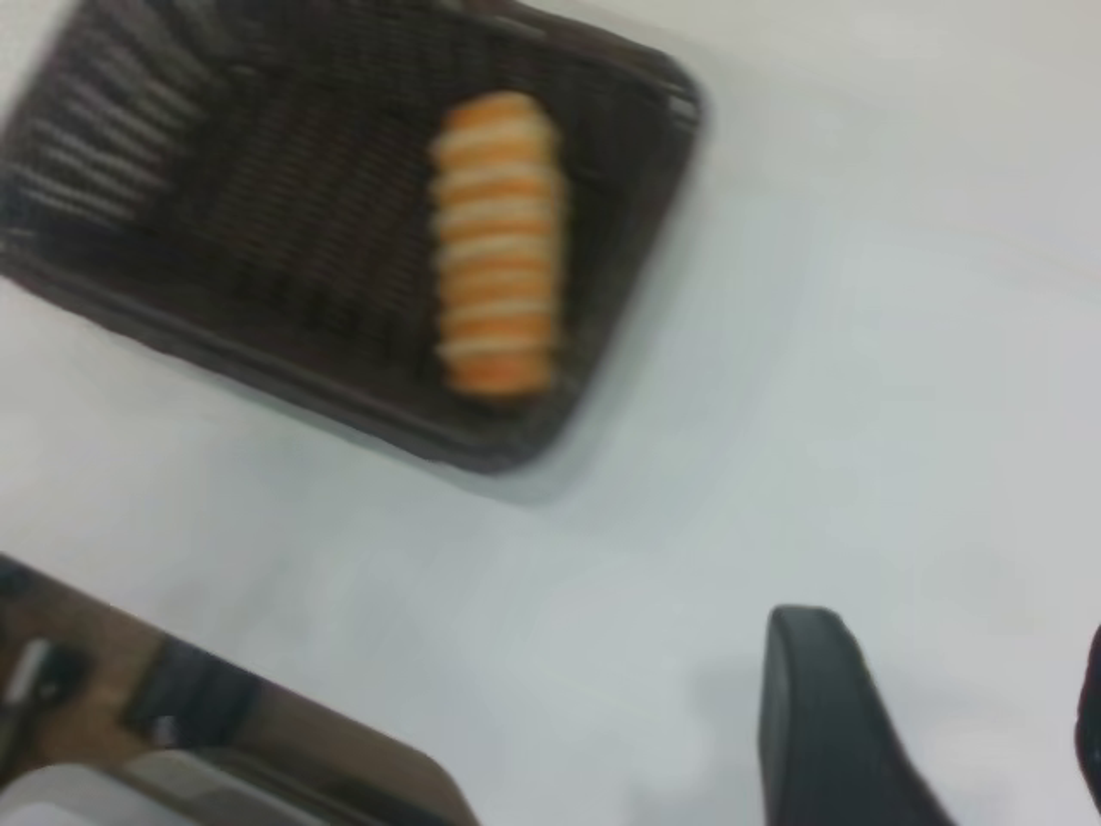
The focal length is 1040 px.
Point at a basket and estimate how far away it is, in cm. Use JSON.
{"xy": [215, 171], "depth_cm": 56.3}
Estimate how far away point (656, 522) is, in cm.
50.6
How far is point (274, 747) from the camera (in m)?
1.397
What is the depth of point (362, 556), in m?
0.519
